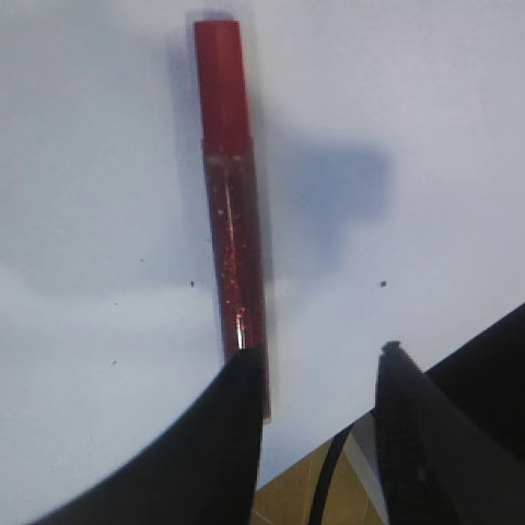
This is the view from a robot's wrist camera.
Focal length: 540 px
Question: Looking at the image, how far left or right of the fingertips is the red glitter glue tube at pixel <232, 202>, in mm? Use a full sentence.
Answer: Lining my fingers up with the red glitter glue tube at pixel <232, 202> takes a sideways move of 24 mm to the left.

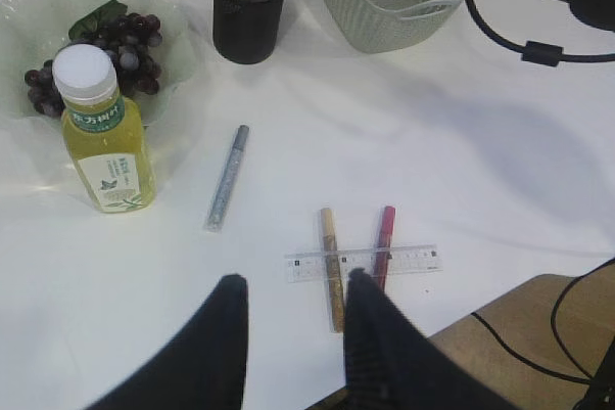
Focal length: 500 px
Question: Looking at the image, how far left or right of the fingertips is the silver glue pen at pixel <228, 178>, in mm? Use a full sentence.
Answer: Lining my fingers up with the silver glue pen at pixel <228, 178> takes a sideways move of 70 mm to the left.

